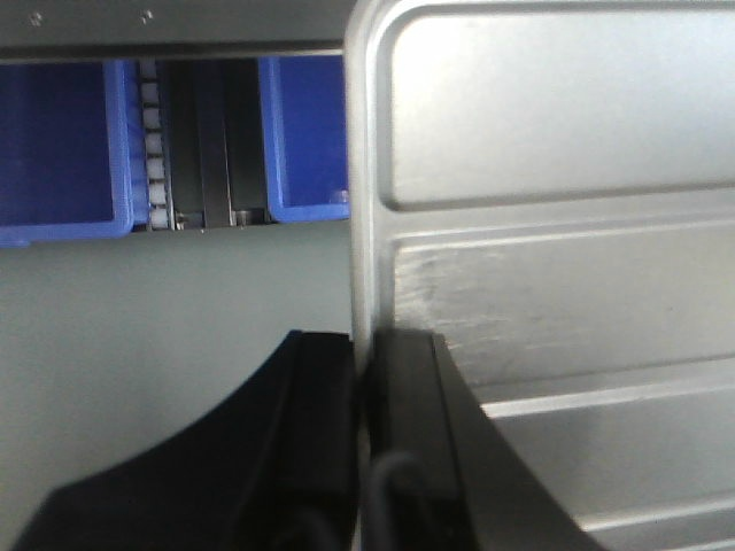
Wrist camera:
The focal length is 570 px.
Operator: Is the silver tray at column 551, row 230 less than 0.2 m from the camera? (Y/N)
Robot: Y
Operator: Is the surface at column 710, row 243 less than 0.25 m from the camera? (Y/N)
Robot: Y
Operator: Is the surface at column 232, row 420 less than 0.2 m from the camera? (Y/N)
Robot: Y
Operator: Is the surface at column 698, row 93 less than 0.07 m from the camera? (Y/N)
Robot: N
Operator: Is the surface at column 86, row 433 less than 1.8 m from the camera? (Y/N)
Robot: Y
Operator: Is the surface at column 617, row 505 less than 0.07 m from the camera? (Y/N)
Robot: N
